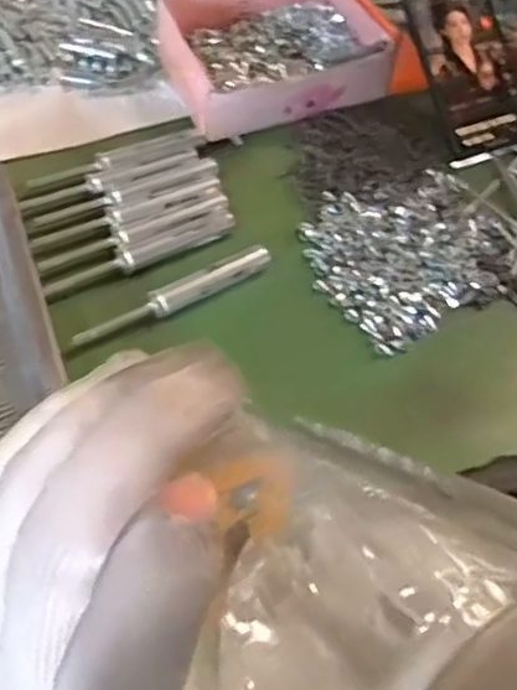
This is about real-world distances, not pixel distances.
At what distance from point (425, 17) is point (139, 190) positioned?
27.5 centimetres

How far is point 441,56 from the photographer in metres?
0.539

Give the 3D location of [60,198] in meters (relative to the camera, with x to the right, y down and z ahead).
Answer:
(-0.148, -0.110, 0.504)

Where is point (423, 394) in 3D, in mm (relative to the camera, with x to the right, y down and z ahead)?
(104, 28, 466)

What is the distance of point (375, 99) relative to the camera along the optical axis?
0.581m

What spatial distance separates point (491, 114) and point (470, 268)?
0.504ft

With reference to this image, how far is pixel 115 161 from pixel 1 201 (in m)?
0.095

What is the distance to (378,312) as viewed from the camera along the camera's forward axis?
484 mm

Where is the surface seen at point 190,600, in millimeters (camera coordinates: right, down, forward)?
(-10, 37, 114)

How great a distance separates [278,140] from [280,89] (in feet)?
0.141

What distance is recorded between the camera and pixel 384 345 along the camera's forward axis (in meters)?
0.471

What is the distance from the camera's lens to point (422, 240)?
50.9 centimetres

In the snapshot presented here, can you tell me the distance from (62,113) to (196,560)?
21.32 inches

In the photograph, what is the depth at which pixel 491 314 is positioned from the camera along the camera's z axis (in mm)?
490

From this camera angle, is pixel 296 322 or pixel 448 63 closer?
pixel 296 322

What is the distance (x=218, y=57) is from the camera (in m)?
0.596

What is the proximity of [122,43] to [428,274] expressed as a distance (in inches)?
13.81

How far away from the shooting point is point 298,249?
20.14 inches

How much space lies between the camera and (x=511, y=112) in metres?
0.562
